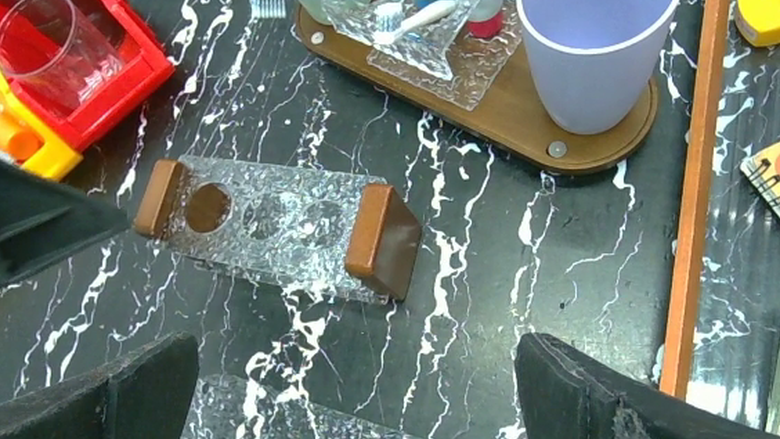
Does the lilac cup at (x=595, y=2) sit sideways between the toothbrush at (x=441, y=9) and the image's right edge?
yes
For a person standing where the camera is and facing the same way, which hand, left or right, is nearer to the lilac cup at (x=595, y=2)?
right
